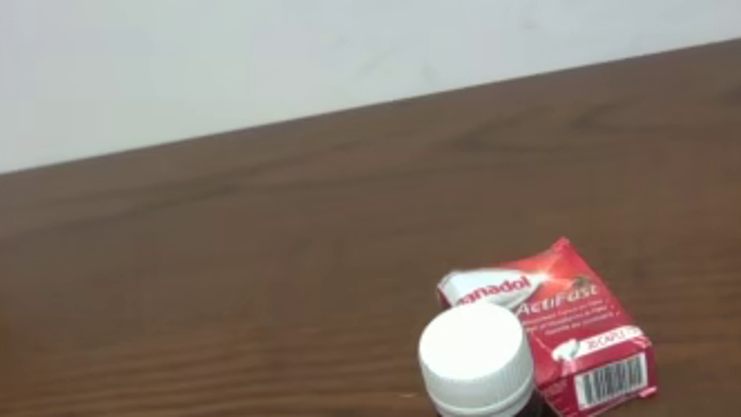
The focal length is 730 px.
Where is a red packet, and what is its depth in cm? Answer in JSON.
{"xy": [594, 371], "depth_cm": 29.2}
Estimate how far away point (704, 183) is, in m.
0.434
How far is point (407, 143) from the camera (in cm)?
55.3
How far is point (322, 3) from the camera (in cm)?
57.5
